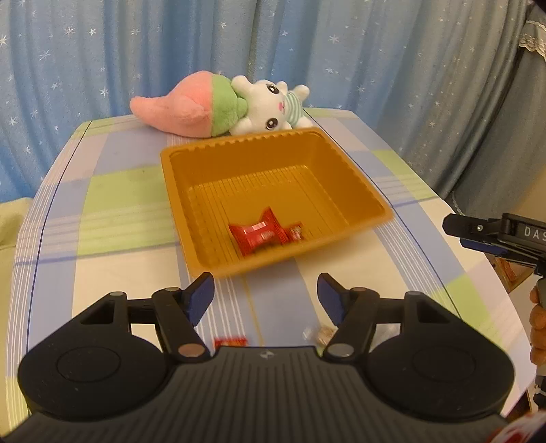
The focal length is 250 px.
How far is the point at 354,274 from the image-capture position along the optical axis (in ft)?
1.06

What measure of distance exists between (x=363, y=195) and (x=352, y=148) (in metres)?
0.24

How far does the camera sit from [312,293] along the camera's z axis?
0.982ft

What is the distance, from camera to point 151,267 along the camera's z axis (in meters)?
0.29

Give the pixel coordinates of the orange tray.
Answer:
[191, 208]

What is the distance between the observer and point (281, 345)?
0.25 meters

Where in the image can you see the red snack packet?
[260,233]

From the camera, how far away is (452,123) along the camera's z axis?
974 millimetres

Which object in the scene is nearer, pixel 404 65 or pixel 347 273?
pixel 347 273

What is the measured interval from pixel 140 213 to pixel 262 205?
0.609 feet

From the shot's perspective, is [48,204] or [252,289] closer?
[252,289]

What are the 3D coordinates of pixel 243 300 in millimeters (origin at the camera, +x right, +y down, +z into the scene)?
(-28, 97, 283)

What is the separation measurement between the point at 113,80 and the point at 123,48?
95 millimetres

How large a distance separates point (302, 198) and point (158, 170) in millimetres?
253

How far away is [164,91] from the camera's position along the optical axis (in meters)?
0.62

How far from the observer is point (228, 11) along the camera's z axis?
0.44 m

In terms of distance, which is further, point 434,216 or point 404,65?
point 404,65

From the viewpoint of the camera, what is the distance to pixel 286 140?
0.41 m

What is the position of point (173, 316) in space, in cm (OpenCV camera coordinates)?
(-3.2, 3.4, 7.7)
